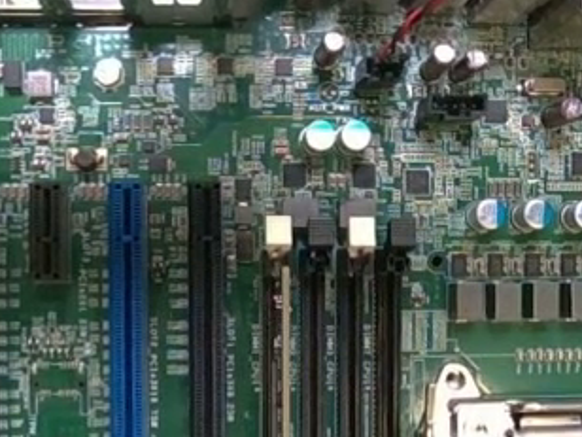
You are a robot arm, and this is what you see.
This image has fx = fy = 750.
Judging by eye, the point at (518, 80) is 215 mm from the camera.
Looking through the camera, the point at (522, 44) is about 216 mm away.
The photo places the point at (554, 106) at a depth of 210 mm.
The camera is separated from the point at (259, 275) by 201 mm.
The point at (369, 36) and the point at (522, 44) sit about 43 mm from each other.
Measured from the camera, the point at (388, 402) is 201 mm away.
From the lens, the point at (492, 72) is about 214 mm away.
